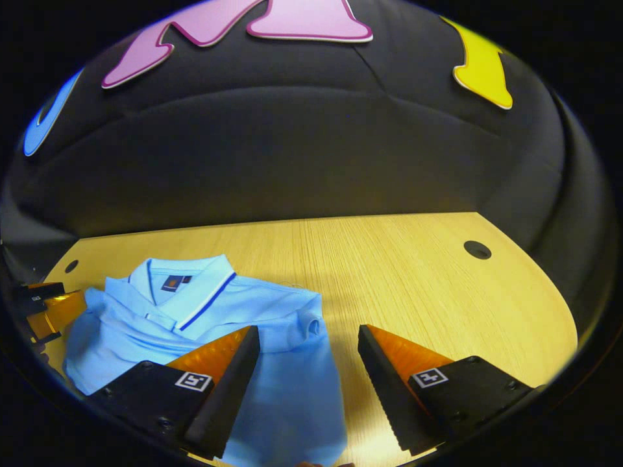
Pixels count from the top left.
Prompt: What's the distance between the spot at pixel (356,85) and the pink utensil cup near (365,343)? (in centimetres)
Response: not in the image

Prompt: Estimate, in the real 3D scene, the distance from the spot at pixel (188,267) to the wooden counter near (407,272). (in centimetres)
Response: 29.8 cm

Prompt: What is the depth value of the spot at pixel (406,119)? (in centimetres)
Response: 23.0 cm

Prompt: In this image, is the spot at pixel (185,282) over 10 cm away from the camera? (yes/no)
Response: yes

